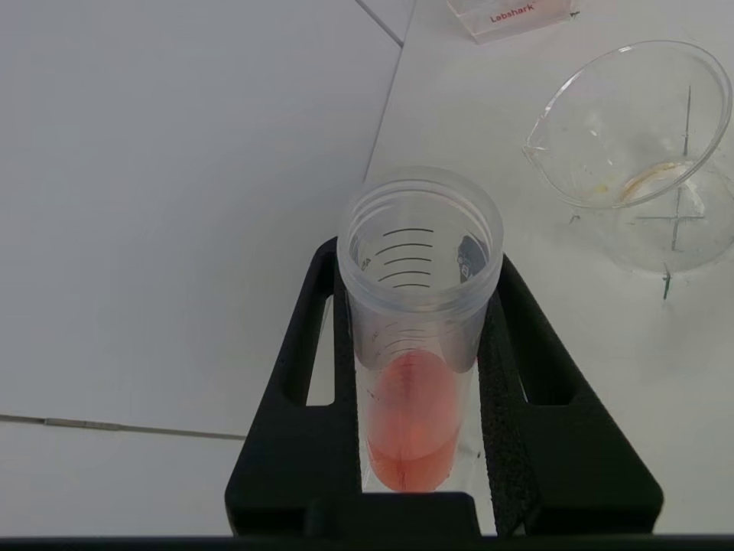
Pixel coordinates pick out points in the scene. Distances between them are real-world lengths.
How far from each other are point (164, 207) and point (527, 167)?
0.263 meters

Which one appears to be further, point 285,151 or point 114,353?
point 285,151

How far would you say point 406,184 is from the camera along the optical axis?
120 mm

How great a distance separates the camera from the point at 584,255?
12.51 inches

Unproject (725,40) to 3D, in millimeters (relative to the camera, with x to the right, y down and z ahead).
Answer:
(218, -142, 294)

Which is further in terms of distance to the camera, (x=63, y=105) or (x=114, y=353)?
(x=114, y=353)

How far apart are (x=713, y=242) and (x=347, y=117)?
1.010 feet

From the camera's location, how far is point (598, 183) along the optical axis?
25.6cm

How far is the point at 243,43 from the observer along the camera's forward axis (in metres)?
0.373

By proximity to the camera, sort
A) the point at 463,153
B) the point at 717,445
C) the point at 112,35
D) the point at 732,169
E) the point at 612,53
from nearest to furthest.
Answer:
the point at 612,53 < the point at 717,445 < the point at 732,169 < the point at 112,35 < the point at 463,153

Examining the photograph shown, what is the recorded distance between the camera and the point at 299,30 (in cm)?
40.8

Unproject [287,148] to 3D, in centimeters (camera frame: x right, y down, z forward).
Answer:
(-6.6, -10.5, 41.0)

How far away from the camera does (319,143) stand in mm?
433

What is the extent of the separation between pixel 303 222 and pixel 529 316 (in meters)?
0.349

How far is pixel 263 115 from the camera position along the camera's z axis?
392mm

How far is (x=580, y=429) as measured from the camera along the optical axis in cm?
7.3

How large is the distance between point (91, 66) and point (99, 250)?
0.115 m

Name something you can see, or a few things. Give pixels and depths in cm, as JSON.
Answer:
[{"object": "tube", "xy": [415, 337], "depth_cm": 10.4}]
